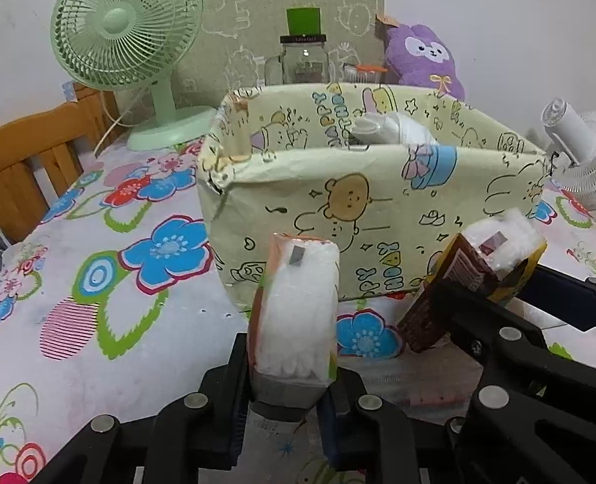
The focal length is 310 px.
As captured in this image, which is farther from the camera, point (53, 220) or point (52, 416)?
point (53, 220)

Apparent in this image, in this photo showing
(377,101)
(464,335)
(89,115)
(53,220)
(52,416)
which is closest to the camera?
(464,335)

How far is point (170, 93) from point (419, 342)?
0.498 metres

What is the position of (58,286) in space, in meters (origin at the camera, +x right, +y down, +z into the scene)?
(-0.205, 0.035, 0.204)

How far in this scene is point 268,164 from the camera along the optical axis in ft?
0.378

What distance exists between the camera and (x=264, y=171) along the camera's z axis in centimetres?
11.5

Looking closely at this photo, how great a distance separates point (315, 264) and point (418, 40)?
0.561 meters

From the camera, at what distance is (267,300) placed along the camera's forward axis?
87 mm

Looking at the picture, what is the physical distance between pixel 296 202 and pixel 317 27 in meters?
0.410

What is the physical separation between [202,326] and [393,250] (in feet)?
0.390

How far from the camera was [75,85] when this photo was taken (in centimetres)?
43.9

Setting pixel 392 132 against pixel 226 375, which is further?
pixel 392 132

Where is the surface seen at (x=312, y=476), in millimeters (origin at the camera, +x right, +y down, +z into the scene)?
(8, 104, 108)

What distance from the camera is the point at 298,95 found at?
23.6 cm

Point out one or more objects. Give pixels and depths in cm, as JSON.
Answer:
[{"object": "counter", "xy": [86, 349], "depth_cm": 15.9}]

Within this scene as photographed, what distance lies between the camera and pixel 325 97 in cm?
24.0

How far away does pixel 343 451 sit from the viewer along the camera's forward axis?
6.1 centimetres

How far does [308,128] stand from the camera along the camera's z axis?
0.829 feet
